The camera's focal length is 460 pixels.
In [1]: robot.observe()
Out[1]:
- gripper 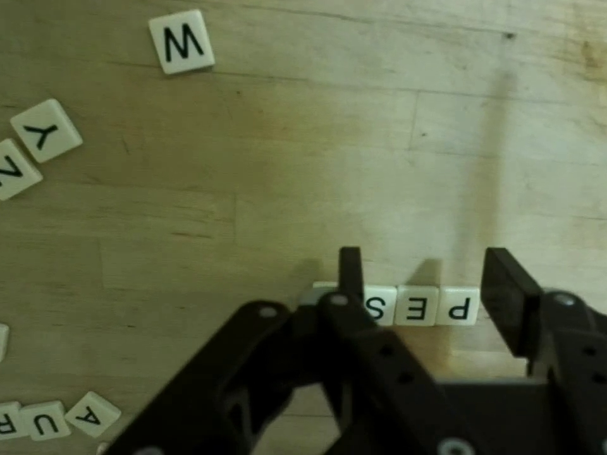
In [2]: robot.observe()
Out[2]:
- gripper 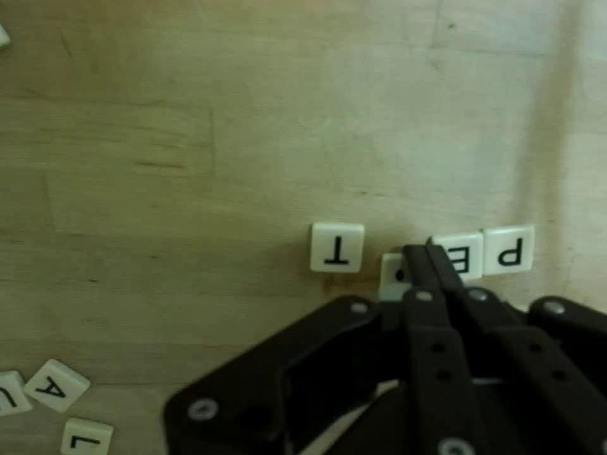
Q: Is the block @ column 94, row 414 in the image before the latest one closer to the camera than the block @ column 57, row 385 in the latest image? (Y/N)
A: N
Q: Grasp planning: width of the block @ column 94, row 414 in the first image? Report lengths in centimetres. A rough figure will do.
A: 2
